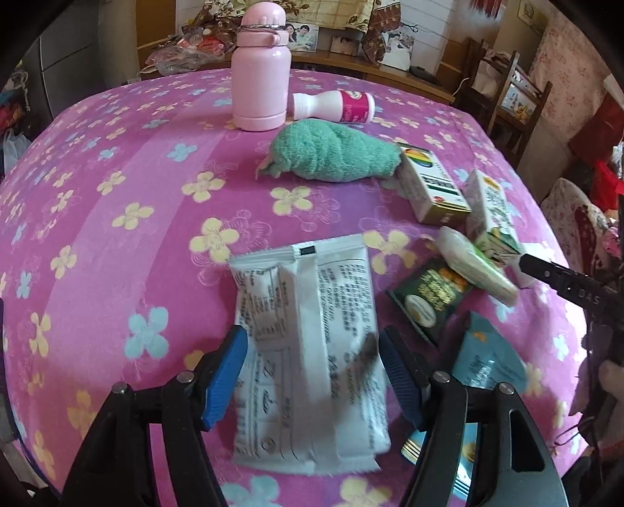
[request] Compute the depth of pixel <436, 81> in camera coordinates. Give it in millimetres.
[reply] Approx. 1093 mm
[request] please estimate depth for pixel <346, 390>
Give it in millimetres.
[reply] Approx. 99 mm
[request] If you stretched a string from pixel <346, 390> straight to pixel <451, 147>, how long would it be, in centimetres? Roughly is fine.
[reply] Approx. 42 cm
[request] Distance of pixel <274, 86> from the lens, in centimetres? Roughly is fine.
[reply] Approx. 22 cm
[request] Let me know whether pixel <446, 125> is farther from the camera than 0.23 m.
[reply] Yes
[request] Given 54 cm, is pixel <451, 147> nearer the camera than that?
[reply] Yes
